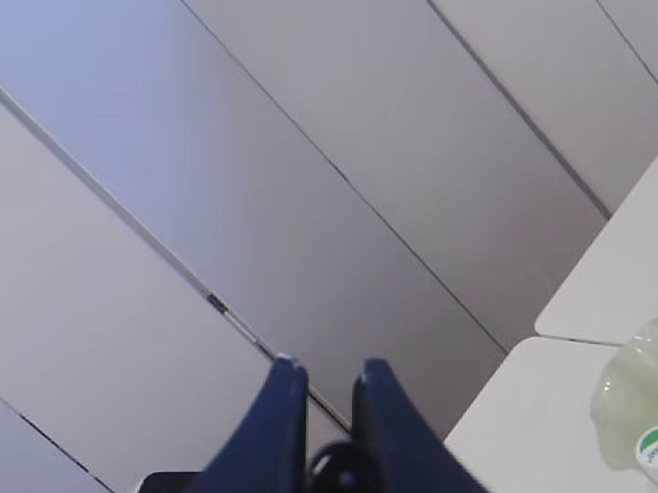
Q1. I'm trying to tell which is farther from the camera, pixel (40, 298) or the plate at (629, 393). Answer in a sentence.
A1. Of the two, pixel (40, 298) and the plate at (629, 393), the farther is pixel (40, 298).

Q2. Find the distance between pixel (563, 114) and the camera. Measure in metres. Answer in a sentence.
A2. From the lens, pixel (563, 114) is about 1.45 m away.

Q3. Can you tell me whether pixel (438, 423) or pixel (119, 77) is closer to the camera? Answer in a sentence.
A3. Comparing how far pixel (438, 423) and pixel (119, 77) are from the camera, the nearer is pixel (119, 77).

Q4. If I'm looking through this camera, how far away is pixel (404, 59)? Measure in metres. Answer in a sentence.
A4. Pixel (404, 59) sits 1.45 m from the camera.

